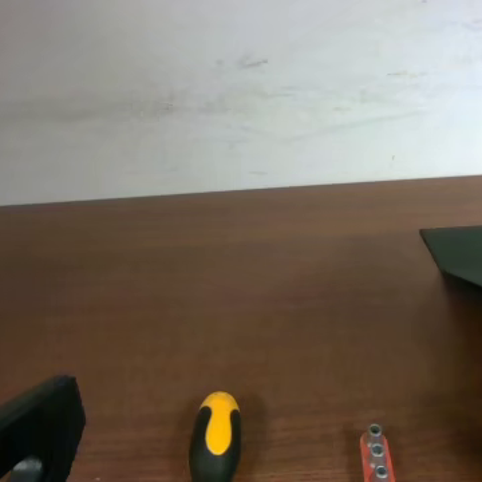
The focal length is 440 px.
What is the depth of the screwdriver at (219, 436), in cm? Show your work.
Real size ≈ 2.7 cm
Edges: (192, 436), (240, 436)
Apparent size = 240 - 192 = 48 px
Depth = focal length · real size / apparent size = 440 · 2.7 / 48 = 24.8 cm
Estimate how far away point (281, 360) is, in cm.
33.4
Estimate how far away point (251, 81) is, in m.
0.548
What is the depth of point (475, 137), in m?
0.596
